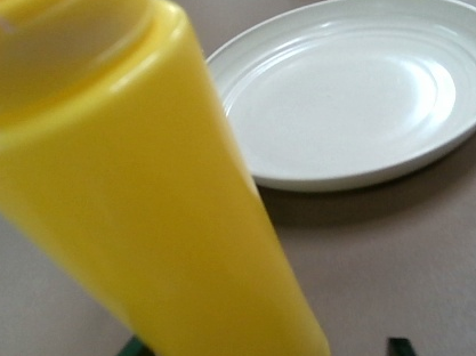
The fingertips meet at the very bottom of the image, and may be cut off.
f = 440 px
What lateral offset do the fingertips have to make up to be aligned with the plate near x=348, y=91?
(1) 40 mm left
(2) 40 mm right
(2)
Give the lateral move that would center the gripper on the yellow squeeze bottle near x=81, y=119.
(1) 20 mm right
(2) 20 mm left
(2)
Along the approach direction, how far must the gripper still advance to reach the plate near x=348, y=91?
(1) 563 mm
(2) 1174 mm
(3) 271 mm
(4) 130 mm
(4)
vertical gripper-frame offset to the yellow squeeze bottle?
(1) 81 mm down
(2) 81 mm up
(2)
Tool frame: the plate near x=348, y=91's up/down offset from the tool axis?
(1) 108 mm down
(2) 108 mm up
(2)
